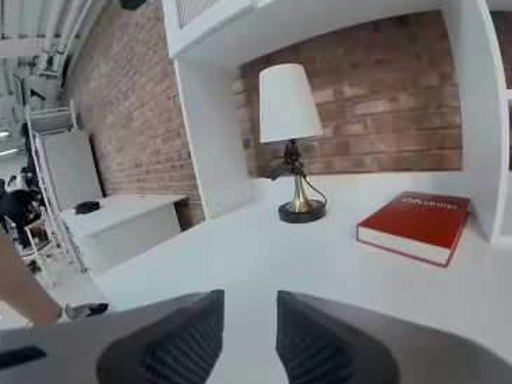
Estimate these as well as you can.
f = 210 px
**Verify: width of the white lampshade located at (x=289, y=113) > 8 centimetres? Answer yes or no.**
Yes.

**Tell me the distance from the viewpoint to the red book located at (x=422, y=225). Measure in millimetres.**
About 316 millimetres.

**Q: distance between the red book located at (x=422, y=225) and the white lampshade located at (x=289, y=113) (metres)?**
About 0.349 metres.

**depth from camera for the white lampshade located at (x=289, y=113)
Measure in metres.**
About 0.449 metres.

